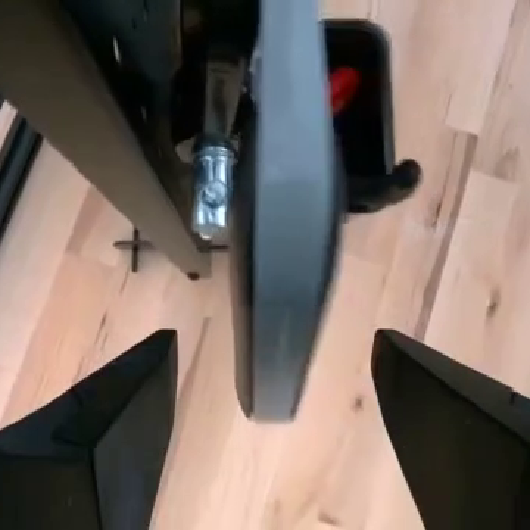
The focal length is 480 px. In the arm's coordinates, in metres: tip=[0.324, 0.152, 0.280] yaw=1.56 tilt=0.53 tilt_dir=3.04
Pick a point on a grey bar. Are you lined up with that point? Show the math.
Grey bar: at (281, 221)
Going straight down, the gripper lands at: (238, 356)
Offset right in the image ~ -0.006 m, ignoring height (the point only appears right of the landing spot because of the viewpoint)
Offset up in the image ~ 0.018 m
Image right, in the arm's axes = (cos(yaw), sin(yaw)) = (cos(1.56), sin(1.56)) = (0.011, 1.000)
Image up, in the arm's axes = (-sin(yaw), cos(yaw)) = (-1.000, 0.011)
Move = offset right * image right + offset up * image up = -0.006 * (0.011, 1.000) + 0.018 * (-1.000, 0.011) = (-0.018, -0.006) m
Target = tip + move = (0.324, 0.152) + (-0.018, -0.006) = (0.306, 0.146) m
Length of the move = sqrt((-0.018)**2 + (-0.006)**2) = 0.019 m
Lined up (within 0.02 m)? 0.019 < 0.02, so yes
